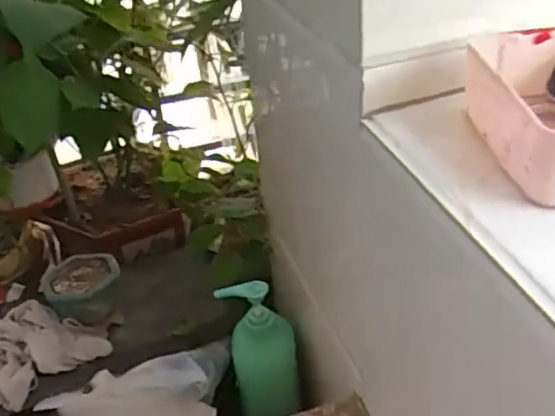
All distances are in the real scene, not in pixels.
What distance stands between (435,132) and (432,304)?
538 mm

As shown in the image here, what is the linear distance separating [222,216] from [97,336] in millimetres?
205

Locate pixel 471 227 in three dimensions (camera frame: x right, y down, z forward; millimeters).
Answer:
(97, 10, 311)

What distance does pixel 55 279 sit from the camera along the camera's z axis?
0.76 m

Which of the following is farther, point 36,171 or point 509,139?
point 36,171

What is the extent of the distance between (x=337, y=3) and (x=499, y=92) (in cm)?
10.8

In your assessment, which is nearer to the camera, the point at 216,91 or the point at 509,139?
the point at 509,139

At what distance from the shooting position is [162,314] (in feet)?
2.60

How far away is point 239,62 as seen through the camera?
1020mm

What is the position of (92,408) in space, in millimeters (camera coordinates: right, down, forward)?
(-200, 216, 681)

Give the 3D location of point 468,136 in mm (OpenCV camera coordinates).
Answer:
(115, -43, 369)

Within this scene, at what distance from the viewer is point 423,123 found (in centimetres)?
39.6

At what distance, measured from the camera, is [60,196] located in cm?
93.8

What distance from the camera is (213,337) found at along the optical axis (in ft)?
2.57

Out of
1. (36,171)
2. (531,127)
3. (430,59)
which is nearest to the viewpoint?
(531,127)

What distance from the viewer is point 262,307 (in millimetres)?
694

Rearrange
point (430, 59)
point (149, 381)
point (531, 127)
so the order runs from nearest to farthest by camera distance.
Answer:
point (531, 127)
point (430, 59)
point (149, 381)

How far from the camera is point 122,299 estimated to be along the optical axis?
81.2 centimetres

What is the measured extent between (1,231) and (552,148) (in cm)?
79.6

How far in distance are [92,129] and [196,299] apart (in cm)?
24.5

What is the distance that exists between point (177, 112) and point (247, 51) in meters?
0.20

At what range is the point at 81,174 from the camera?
1.04 metres

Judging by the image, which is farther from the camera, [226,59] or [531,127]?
[226,59]
